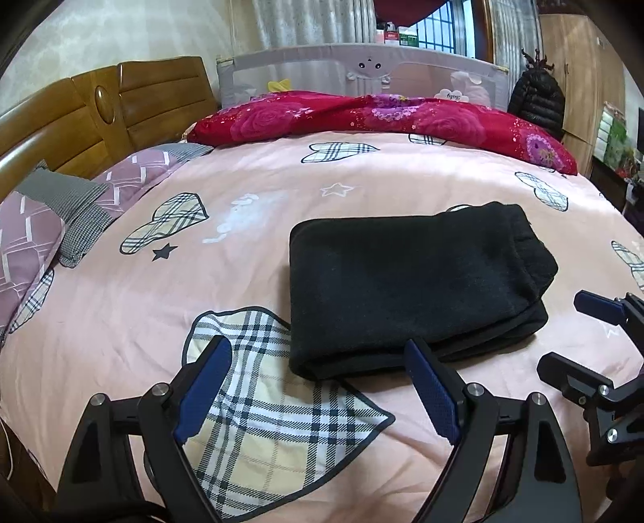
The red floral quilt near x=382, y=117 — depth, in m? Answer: That's 0.702 m.
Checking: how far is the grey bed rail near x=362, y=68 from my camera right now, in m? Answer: Its depth is about 1.170 m.
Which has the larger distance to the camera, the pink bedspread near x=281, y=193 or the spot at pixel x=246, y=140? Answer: The spot at pixel x=246, y=140 is the farther one.
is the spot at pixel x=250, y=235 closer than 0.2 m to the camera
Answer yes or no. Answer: no
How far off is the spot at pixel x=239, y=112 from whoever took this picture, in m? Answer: Maybe 0.783 m.
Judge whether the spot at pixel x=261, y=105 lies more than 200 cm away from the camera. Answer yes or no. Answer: no
